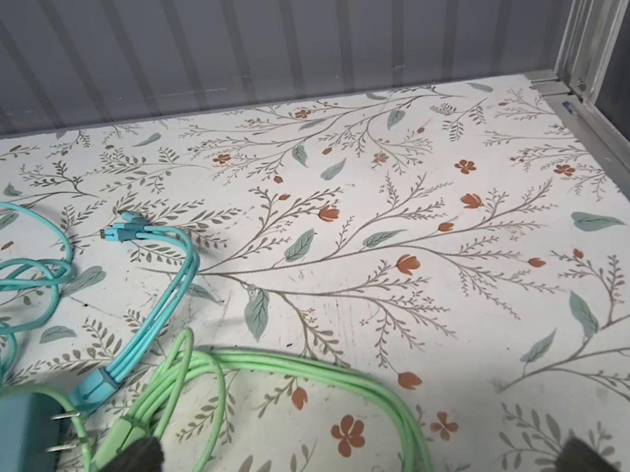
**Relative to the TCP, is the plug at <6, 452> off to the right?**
Nope

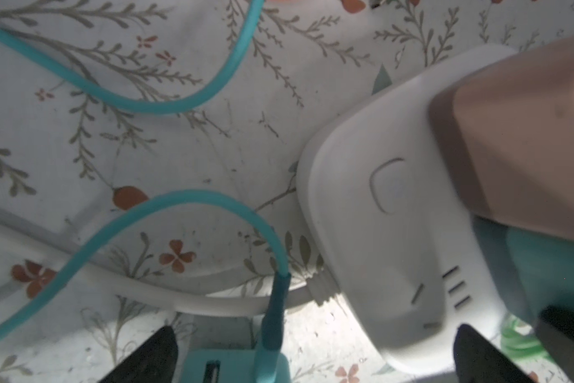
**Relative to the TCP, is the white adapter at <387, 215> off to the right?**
Yep

